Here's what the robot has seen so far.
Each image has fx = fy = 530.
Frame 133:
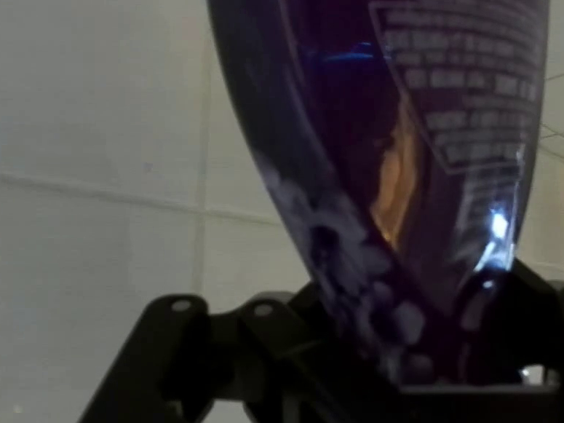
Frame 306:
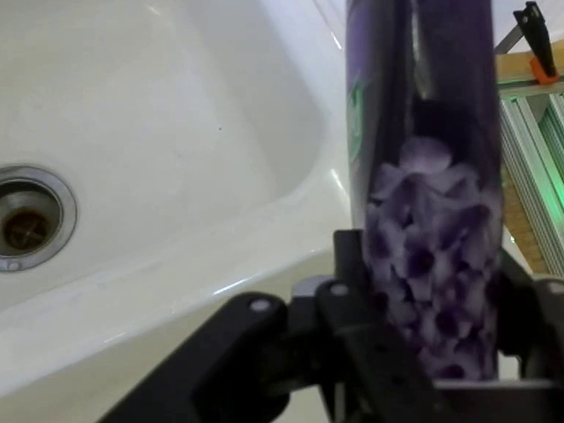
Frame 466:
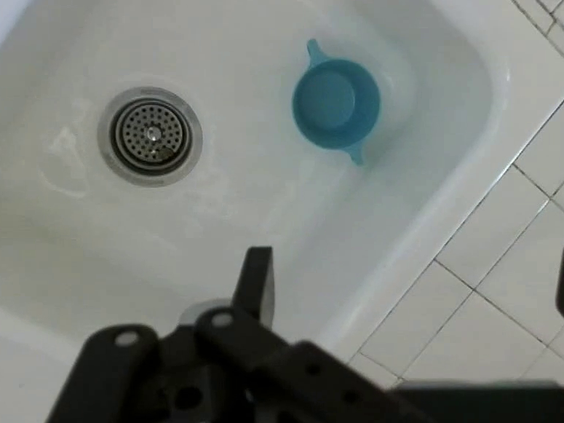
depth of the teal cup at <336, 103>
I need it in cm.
61.3 cm
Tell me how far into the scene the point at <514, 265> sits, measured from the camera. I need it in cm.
50.3 cm
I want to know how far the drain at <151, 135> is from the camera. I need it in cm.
62.0 cm
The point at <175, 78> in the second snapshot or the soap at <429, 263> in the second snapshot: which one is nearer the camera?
the soap at <429, 263> in the second snapshot
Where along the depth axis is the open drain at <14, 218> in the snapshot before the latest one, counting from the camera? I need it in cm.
57.5 cm
